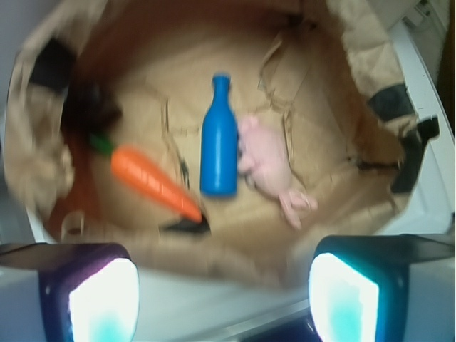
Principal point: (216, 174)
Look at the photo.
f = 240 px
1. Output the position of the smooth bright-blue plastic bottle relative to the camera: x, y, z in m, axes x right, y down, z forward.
(0.002, -0.034, 0.202)
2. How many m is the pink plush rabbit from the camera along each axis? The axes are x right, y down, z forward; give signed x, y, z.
(0.040, -0.012, 0.200)
